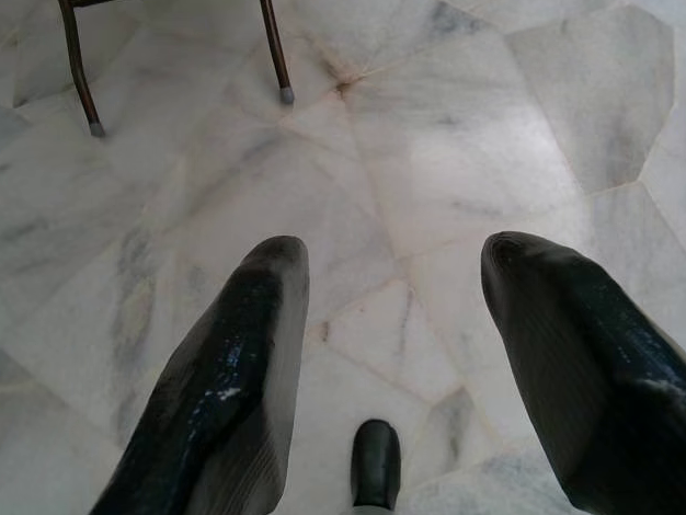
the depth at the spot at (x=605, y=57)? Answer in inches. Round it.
31 in from the camera.

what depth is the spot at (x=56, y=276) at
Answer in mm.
The spot at (x=56, y=276) sits about 868 mm away.

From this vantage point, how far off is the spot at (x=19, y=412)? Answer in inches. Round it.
32 in from the camera.

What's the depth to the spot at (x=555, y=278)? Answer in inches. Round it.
It's roughly 3 in from the lens.

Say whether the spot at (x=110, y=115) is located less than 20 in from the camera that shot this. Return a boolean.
False

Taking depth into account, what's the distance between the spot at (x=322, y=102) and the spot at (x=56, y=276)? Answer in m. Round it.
About 0.62 m apart.

